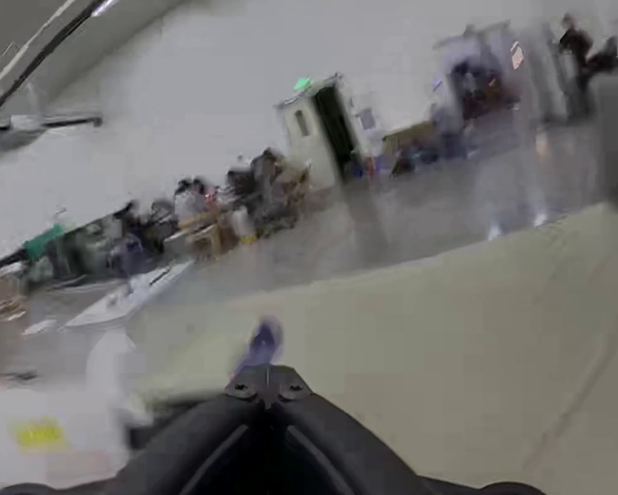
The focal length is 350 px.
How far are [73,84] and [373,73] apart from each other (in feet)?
26.455

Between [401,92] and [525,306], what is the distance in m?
6.497

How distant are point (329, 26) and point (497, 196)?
5.003m

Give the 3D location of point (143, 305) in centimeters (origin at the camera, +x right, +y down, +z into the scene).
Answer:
(-70.6, 26.5, 139.9)

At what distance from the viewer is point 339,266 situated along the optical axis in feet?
10.460

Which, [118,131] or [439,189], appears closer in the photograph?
[439,189]

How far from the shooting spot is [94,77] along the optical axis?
7.403m

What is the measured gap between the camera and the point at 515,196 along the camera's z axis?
315.0 centimetres

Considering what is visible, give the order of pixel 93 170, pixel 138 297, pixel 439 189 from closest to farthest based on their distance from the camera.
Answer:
pixel 138 297, pixel 439 189, pixel 93 170

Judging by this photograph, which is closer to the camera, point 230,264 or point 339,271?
point 339,271

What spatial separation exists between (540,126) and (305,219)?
5.011m

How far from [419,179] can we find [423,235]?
262.4 cm

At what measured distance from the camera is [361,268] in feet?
9.708

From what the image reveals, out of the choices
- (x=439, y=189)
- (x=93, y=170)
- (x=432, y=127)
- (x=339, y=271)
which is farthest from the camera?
(x=93, y=170)

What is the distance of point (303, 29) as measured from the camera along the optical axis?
20.534 ft

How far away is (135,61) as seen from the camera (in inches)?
278.25

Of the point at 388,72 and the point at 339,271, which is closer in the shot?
the point at 339,271

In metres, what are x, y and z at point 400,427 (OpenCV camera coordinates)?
(0.210, 0.401, 0.711)

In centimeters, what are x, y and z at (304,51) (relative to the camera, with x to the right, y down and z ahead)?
(0.2, -398.6, 643.8)

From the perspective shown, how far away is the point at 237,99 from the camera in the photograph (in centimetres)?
705.6

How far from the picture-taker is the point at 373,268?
2872 mm

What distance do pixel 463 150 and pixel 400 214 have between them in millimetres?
2756

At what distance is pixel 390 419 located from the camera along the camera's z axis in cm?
74.6
